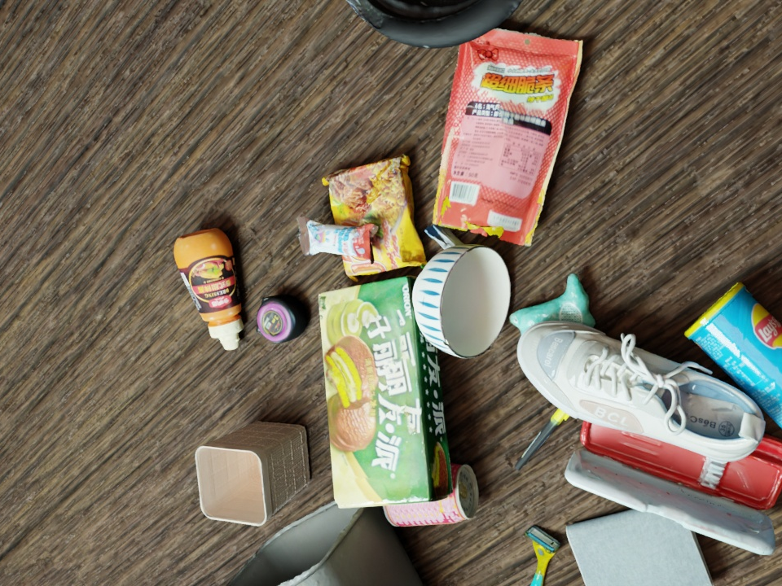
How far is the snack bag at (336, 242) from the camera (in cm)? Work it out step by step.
Opposite edges: (299, 236), (371, 243)
Physical span ~ 7.8 cm
Span in pixels = sqrt((371 - 299)**2 + (243 - 236)**2) = 72 px
Focal length ~ 750 px
Depth = focal length * physical span / span in pixels = 750 * 7.8 / 72 = 81.2 cm
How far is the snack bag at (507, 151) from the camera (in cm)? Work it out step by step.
Opposite edges: (524, 32), (486, 235)
Physical span ~ 20.8 cm
Span in pixels = sqrt((524 - 486)**2 + (235 - 32)**2) = 207 px
Depth = focal length * physical span / span in pixels = 750 * 20.8 / 207 = 75.4 cm
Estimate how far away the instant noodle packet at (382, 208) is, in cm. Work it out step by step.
Opposite edges: (364, 164), (390, 270)
Physical span ~ 12.0 cm
Span in pixels = sqrt((390 - 364)**2 + (270 - 164)**2) = 109 px
Depth = focal length * physical span / span in pixels = 750 * 12.0 / 109 = 82.6 cm
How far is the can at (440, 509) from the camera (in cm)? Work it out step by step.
Opposite edges: (389, 523), (474, 473)
Physical span ~ 11.1 cm
Span in pixels = sqrt((474 - 389)**2 + (523 - 473)**2) = 99 px
Depth = focal length * physical span / span in pixels = 750 * 11.1 / 99 = 84.1 cm
